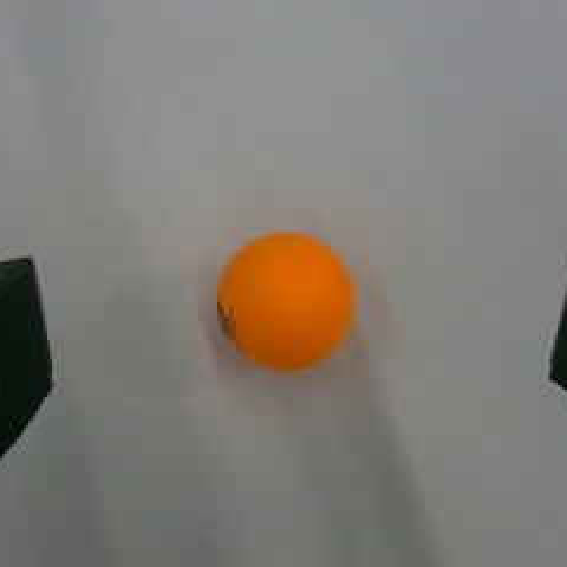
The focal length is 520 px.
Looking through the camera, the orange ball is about 13.6 centimeters away.
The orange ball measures 3.7 centimeters across.
